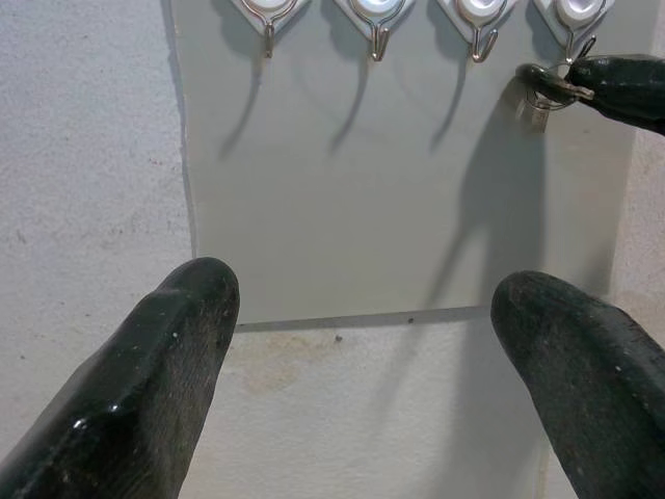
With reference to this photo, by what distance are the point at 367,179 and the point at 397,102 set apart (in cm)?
4.9

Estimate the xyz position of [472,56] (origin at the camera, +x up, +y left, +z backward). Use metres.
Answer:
(0.114, -0.081, -0.247)

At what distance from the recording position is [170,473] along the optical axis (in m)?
0.068

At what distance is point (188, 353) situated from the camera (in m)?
0.072

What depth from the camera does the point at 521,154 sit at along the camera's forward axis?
0.270 meters

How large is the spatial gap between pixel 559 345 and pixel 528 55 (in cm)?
23.7

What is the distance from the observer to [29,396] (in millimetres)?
269

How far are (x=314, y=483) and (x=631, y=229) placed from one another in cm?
30.3

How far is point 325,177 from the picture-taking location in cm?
25.6

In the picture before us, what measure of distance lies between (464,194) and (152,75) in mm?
199

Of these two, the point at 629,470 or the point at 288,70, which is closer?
the point at 629,470

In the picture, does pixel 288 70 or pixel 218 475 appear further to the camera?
pixel 218 475

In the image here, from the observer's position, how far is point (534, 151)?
271 mm

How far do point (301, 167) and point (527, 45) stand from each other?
0.156 m

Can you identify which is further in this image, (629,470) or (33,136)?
(33,136)

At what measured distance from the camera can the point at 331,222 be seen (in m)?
0.264

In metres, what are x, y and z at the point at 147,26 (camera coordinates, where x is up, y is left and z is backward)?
(0.118, 0.099, -0.220)

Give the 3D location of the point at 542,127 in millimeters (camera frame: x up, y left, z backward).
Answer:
(78, -134, -268)

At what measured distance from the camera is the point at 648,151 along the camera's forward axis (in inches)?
11.28

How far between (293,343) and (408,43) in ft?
0.662

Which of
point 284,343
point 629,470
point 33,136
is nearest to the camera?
point 629,470

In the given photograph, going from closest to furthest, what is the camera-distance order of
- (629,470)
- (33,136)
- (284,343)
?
(629,470) → (33,136) → (284,343)

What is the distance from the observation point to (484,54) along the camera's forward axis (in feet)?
0.777
